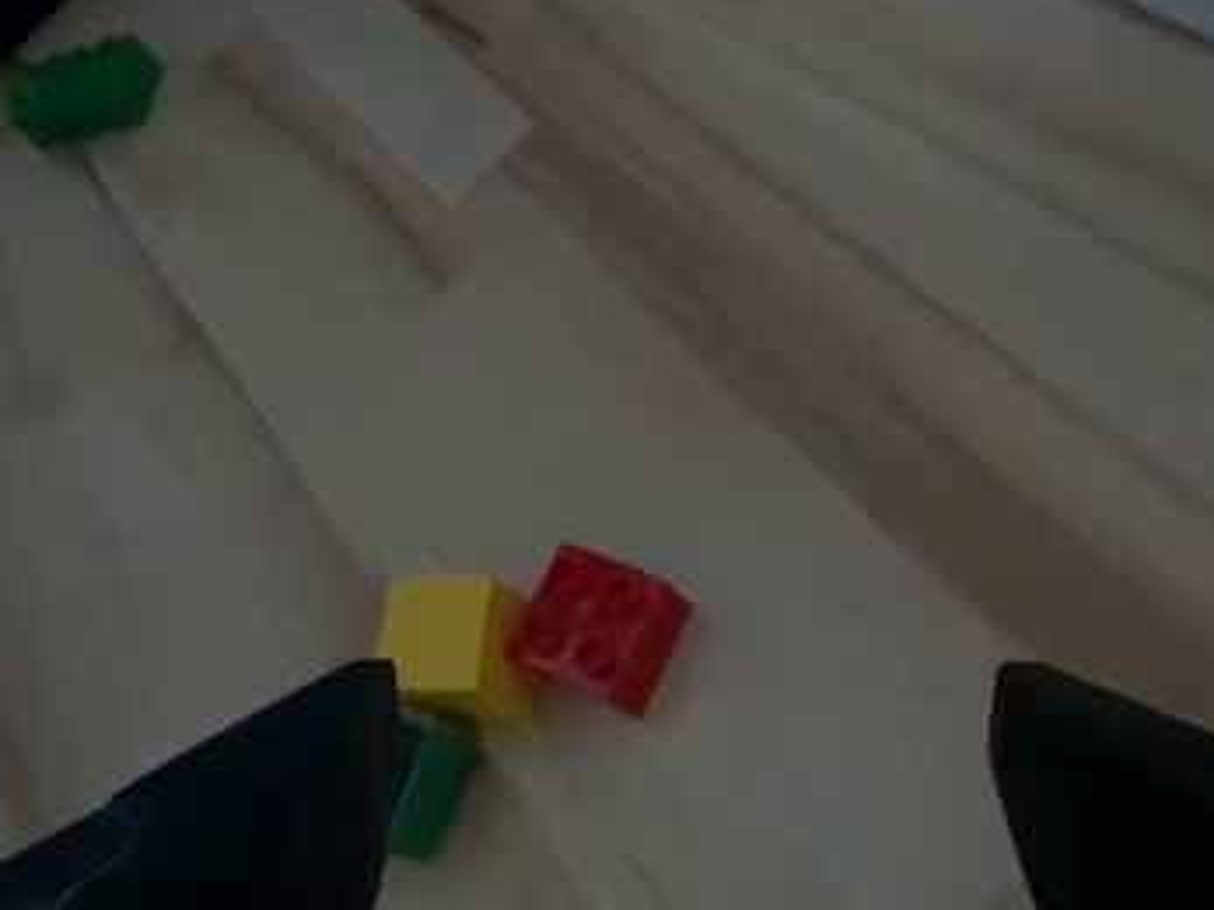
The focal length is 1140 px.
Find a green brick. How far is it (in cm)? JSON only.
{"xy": [85, 89], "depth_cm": 47.5}
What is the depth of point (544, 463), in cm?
32.3
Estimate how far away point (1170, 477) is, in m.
0.25
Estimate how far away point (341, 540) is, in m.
0.34
